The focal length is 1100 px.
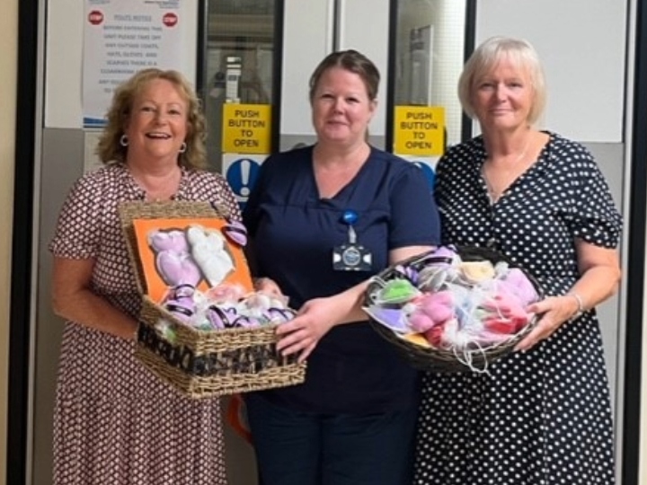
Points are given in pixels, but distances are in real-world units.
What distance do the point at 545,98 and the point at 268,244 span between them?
68 centimetres

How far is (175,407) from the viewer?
7.98 feet

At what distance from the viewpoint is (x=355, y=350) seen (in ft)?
7.76

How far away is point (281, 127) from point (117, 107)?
0.53 meters

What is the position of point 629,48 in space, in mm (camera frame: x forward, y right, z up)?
(2855, 802, 508)

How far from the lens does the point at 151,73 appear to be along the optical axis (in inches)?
96.0

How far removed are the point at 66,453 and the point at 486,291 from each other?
103cm

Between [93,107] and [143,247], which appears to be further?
[93,107]

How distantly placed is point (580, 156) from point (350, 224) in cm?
52

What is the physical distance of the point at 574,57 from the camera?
2855 mm

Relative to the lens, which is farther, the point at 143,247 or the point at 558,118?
the point at 558,118

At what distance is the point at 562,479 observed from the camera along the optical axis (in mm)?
2310

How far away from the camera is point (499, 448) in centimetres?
232

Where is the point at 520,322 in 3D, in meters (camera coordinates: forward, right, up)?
(2.07, 0.37, -0.15)

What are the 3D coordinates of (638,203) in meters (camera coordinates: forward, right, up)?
(2.89, 0.84, 0.10)

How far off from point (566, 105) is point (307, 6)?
72 cm

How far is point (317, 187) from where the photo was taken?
2.38 m

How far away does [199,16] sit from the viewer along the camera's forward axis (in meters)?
2.84

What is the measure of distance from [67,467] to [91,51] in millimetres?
1063

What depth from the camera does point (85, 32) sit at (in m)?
2.83

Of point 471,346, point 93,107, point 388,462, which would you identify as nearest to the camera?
point 471,346

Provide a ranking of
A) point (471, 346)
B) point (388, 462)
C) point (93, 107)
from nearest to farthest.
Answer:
point (471, 346)
point (388, 462)
point (93, 107)

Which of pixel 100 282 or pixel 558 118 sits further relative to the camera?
pixel 558 118
